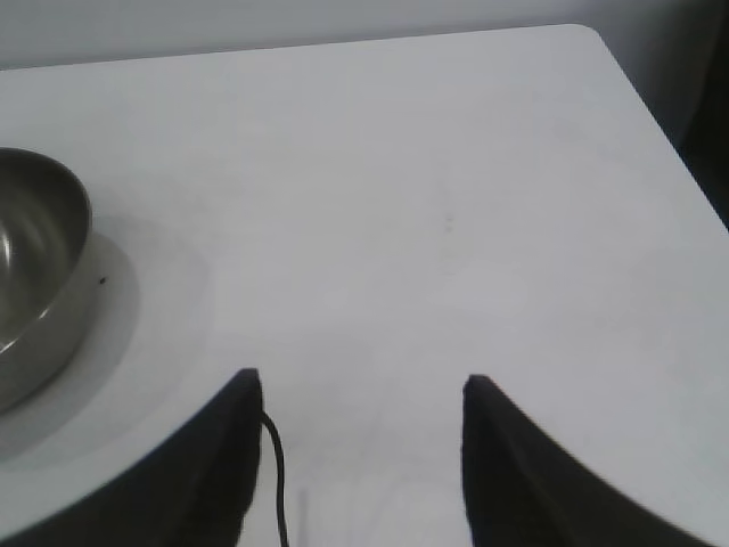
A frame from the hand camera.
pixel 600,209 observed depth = 48.6 centimeters
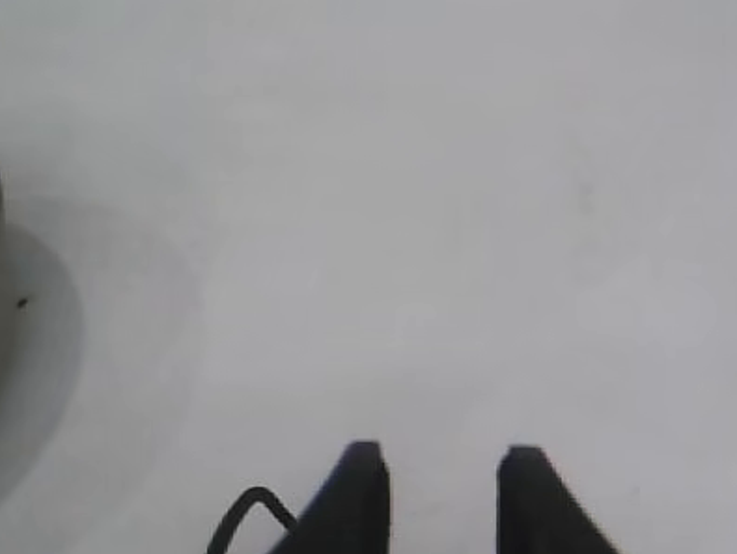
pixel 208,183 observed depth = 52.8 centimeters
